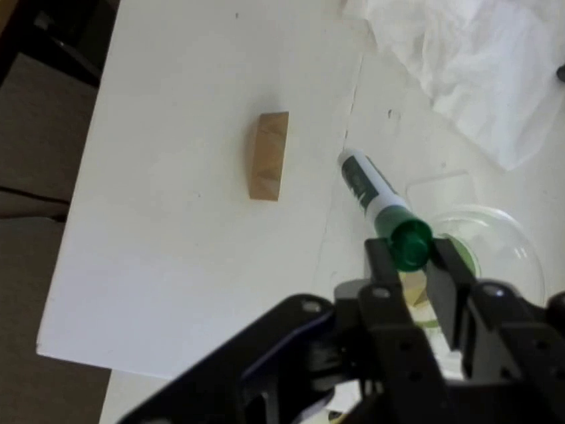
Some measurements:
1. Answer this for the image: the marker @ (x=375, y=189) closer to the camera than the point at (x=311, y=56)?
yes
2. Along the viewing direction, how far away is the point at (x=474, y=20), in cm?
36.7 centimeters
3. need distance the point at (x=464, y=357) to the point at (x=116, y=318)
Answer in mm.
288 millimeters
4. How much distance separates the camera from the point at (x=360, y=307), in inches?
4.8 inches
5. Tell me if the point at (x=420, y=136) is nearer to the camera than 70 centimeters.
yes
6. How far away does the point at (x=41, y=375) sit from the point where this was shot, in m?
1.289 meters
